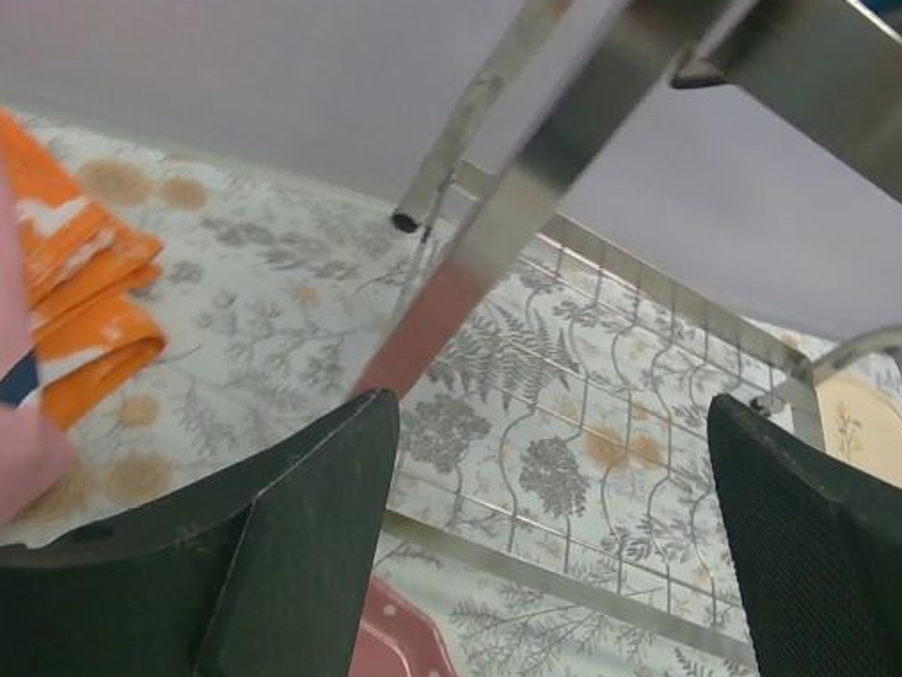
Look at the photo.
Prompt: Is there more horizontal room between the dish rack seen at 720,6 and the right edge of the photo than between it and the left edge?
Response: no

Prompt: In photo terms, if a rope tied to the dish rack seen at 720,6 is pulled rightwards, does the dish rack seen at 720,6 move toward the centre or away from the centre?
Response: away from the centre

